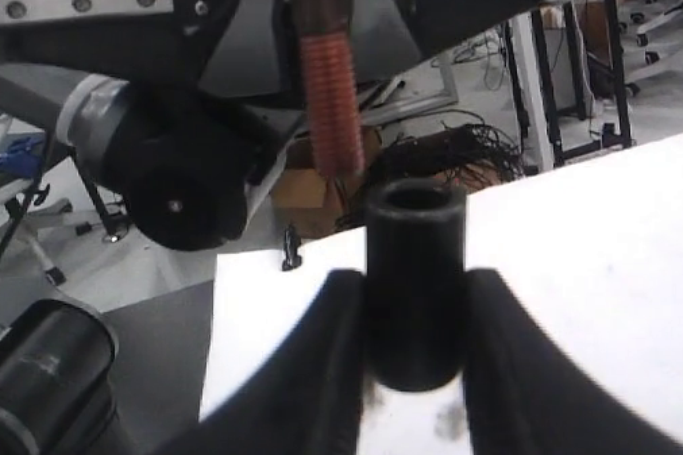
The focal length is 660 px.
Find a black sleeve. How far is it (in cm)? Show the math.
Location: (415, 295)
Opposite edges: (415, 178), (415, 392)
Span in the image = 392 - 178 = 214 px
Actual span ≈ 3.7 cm
Depth = focal length * actual span / span in the image = 660 * 3.7 / 214 = 11.4 cm
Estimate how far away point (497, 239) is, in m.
0.673
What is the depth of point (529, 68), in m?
2.022
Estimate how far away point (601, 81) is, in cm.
270.2
